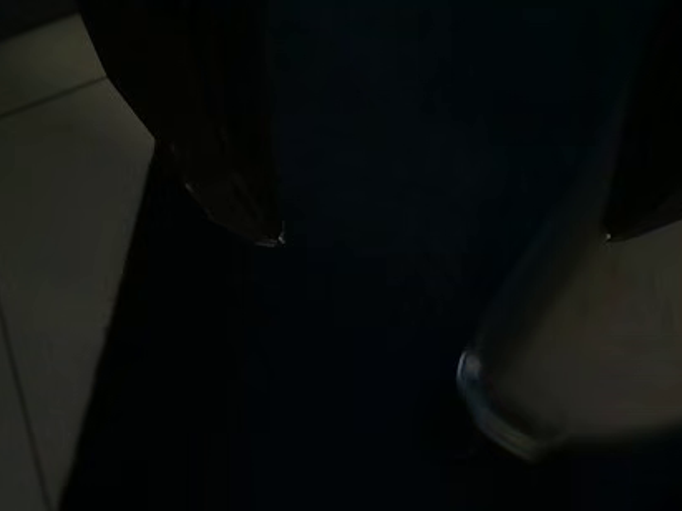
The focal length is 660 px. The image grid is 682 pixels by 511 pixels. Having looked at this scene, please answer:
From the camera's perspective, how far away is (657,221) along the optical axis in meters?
0.10

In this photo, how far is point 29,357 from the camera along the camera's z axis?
2.351 feet

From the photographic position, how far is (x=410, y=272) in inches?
26.16

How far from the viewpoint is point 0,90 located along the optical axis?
878mm

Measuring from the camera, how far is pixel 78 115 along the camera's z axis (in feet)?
2.75

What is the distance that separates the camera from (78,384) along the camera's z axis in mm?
695

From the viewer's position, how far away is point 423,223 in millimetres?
685

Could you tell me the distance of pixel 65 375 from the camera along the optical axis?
0.70 meters

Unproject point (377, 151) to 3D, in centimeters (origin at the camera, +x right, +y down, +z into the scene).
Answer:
(4.1, -11.1, 73.3)

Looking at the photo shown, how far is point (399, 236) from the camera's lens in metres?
0.69

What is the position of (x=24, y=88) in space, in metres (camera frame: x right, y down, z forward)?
(-0.395, -0.207, 0.872)
